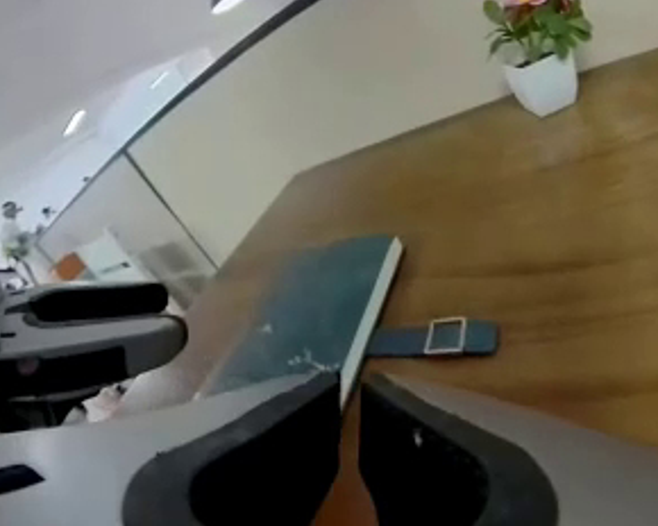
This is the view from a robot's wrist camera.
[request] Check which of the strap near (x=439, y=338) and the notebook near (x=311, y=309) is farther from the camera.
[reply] the notebook
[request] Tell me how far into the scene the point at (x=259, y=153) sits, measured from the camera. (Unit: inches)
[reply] 26.8 inches
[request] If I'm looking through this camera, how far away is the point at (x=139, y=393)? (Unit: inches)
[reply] 14.5 inches
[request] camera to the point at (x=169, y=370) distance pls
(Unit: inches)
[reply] 14.6 inches
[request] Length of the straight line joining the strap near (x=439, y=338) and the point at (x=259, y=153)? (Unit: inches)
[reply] 23.1 inches
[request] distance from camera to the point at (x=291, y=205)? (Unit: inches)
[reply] 21.7 inches
